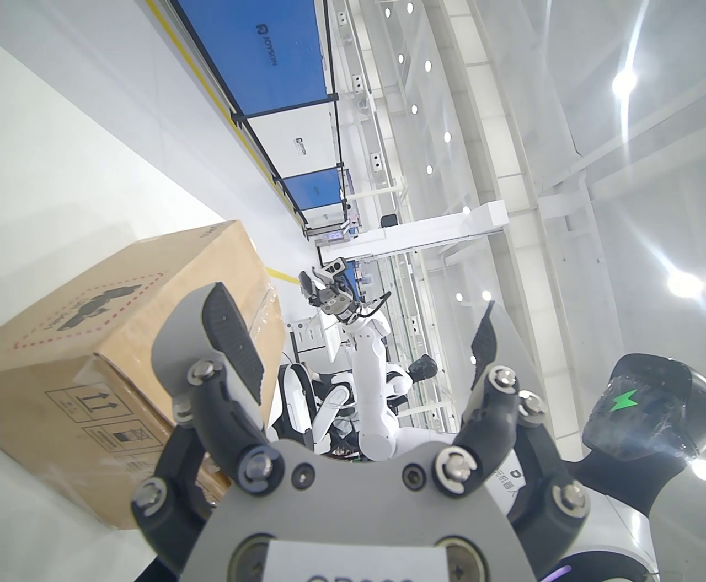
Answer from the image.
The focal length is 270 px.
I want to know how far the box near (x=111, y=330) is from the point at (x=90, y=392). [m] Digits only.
0.05
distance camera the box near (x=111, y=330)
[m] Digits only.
0.17
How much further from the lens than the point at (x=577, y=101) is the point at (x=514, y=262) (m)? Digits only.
2.12
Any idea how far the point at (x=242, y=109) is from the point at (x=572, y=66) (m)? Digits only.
5.15
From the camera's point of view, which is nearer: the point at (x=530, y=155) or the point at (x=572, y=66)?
point at (x=572, y=66)
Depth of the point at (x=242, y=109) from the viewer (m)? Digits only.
2.70
